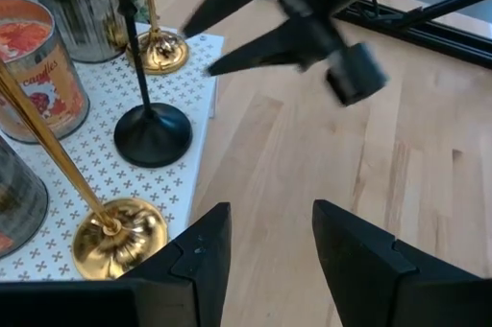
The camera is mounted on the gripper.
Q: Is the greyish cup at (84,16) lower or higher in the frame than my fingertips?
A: Higher
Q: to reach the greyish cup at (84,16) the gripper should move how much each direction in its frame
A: Left by 15.4 centimetres, then up by 8.0 centimetres, then forward by 21.0 centimetres
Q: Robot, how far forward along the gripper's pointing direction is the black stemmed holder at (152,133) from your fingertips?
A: Around 15.3 centimetres
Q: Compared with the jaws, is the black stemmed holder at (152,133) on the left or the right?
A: Left
